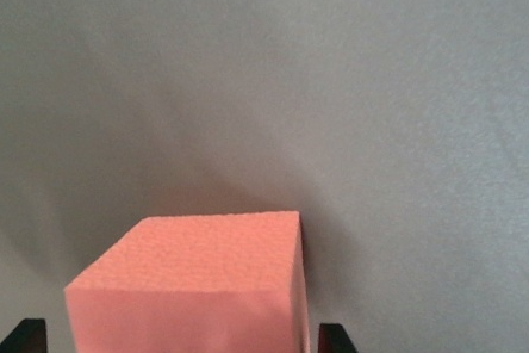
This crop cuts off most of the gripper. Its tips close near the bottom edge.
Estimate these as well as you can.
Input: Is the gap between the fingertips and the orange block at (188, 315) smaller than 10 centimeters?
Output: Yes.
